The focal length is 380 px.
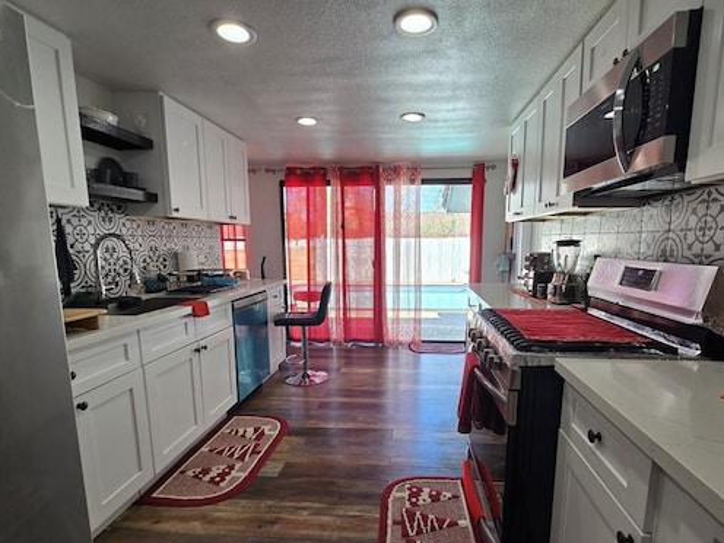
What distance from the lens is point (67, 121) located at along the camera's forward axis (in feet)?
6.34

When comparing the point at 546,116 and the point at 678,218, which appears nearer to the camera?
the point at 678,218

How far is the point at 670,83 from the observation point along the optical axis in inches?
41.2

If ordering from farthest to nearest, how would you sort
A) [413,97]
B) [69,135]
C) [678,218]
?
[413,97] > [69,135] > [678,218]

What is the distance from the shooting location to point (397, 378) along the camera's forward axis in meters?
3.53

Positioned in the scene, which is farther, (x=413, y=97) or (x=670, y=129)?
(x=413, y=97)

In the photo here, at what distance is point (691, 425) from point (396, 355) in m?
3.65

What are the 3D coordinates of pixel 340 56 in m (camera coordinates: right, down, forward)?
(-0.10, -1.08, 2.02)

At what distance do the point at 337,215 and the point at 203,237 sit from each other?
62.5 inches

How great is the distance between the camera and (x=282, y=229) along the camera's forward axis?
16.1 ft

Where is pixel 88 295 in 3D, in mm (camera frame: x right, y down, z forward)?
(-1532, 149, 2199)

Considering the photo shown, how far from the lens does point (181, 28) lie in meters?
1.80

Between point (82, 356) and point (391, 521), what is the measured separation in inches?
59.4

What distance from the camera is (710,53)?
0.97 metres

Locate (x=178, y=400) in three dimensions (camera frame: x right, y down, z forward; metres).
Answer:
(-1.05, 0.75, 2.16)

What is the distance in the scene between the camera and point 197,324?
238 cm

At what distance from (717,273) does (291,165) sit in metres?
4.20

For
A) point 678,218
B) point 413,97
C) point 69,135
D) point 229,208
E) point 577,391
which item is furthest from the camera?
point 229,208

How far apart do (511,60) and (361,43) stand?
0.79 metres

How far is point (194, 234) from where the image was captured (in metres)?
3.45

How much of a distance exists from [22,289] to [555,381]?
4.79 ft

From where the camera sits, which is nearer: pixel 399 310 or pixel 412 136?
pixel 412 136

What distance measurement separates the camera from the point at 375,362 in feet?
13.2
